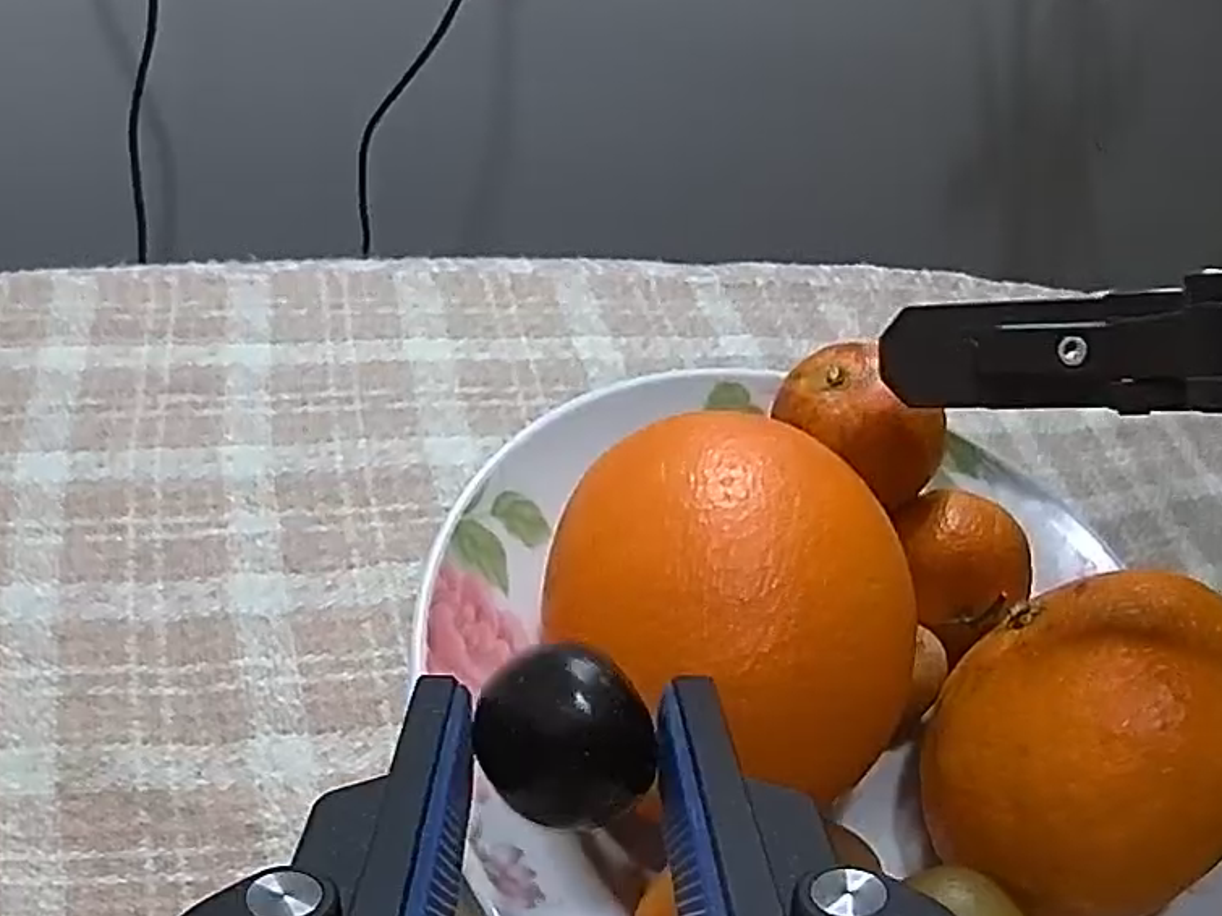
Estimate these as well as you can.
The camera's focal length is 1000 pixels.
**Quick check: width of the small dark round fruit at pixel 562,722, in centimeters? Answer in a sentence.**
To grasp the small dark round fruit at pixel 562,722, the gripper must open about 2cm.

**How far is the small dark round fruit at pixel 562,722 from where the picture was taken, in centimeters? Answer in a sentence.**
The camera is separated from the small dark round fruit at pixel 562,722 by 11cm.

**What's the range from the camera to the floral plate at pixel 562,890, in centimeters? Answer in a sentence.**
In this image, the depth of the floral plate at pixel 562,890 is roughly 14cm.

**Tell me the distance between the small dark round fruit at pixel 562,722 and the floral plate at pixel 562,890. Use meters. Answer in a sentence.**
Taking depth into account, the small dark round fruit at pixel 562,722 and the floral plate at pixel 562,890 are 0.05m apart.

